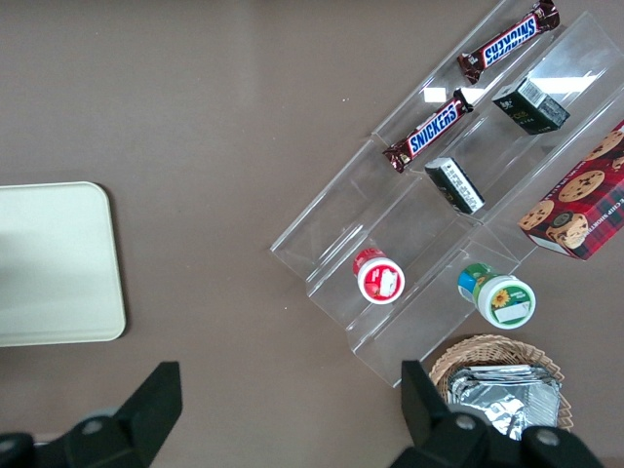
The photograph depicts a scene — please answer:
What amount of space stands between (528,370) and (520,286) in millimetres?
273

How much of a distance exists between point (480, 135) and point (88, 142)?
1.894ft

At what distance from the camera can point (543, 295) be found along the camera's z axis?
60.5cm

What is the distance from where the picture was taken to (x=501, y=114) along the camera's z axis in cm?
55.8

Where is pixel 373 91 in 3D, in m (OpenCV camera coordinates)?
(0.081, -0.204, 0.565)

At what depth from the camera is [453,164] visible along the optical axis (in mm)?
440

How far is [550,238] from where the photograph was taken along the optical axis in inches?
16.17

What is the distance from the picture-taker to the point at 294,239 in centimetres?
59.7

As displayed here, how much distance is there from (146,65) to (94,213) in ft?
0.765

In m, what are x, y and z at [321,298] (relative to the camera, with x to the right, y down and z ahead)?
(0.005, 0.103, 0.586)

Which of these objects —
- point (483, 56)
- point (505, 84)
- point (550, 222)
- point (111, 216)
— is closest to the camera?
point (550, 222)

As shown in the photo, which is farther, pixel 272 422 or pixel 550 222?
pixel 272 422

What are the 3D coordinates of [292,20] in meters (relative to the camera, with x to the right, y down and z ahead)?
(-0.037, -0.298, 0.551)

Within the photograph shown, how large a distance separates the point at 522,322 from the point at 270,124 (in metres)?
0.413

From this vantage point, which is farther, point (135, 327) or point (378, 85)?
point (135, 327)

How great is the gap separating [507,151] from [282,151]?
332mm

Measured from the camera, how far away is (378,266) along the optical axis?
15.94 inches

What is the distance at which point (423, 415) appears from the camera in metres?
0.111

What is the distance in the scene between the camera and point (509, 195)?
48.2cm

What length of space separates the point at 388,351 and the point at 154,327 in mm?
370

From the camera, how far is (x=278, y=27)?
21.78 inches

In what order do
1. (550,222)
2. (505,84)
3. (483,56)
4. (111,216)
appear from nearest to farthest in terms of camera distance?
(550,222) → (483,56) → (505,84) → (111,216)

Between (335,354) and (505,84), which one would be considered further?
(335,354)
